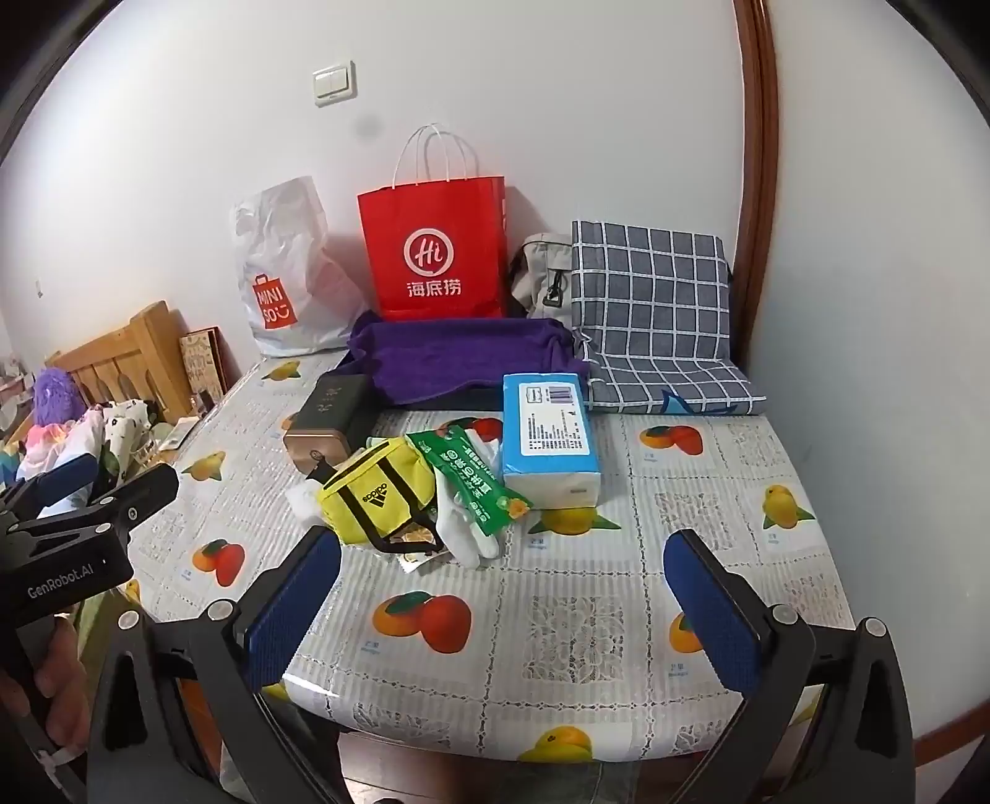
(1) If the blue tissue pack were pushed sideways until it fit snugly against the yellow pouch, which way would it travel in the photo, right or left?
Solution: left
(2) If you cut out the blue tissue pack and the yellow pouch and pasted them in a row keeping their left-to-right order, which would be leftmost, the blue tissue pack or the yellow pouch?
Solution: the yellow pouch
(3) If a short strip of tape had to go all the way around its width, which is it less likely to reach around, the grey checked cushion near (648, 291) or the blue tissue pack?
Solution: the grey checked cushion
